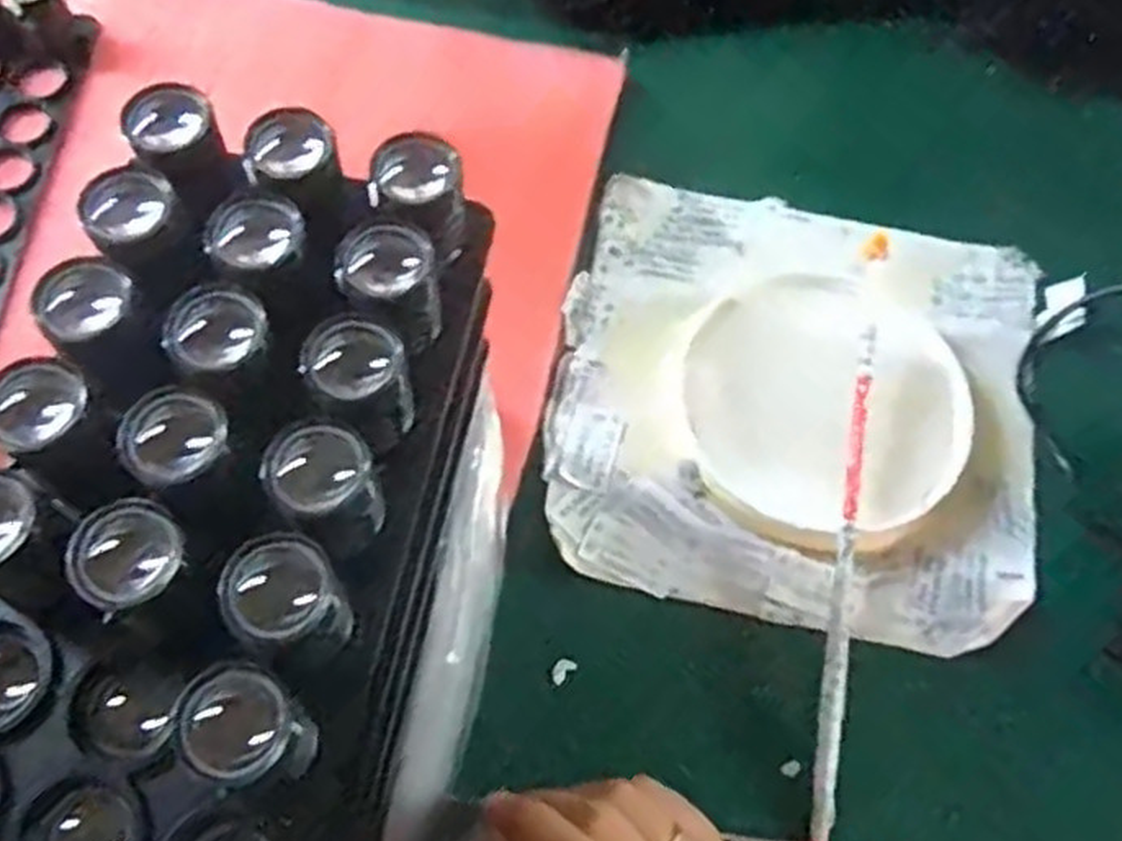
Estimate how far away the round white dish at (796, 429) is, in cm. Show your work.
Endpoints: (683, 412), (974, 412)
Real span ≈ 12.1 cm
Span in pixels = 974 - 683 = 291 px
Focal length ≈ 960 px
Depth = focal length * real span / span in pixels = 960 * 12.1 / 291 = 39.9 cm
